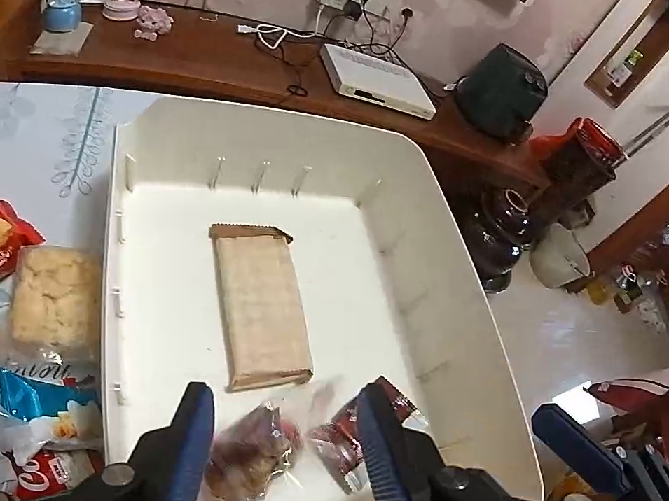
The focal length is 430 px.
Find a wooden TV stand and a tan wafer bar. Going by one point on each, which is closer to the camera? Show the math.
Wooden TV stand: pixel (213, 59), depth ≈ 95.5 cm
Tan wafer bar: pixel (262, 304), depth ≈ 29.6 cm
Comparison: 29.6 < 95.5
Closer: tan wafer bar
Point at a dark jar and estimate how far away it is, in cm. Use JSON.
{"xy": [500, 234], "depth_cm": 121.9}
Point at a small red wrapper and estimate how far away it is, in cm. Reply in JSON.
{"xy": [339, 443], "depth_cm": 27.6}
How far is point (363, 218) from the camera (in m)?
0.391
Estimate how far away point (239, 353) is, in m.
0.275
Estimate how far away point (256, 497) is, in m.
0.240
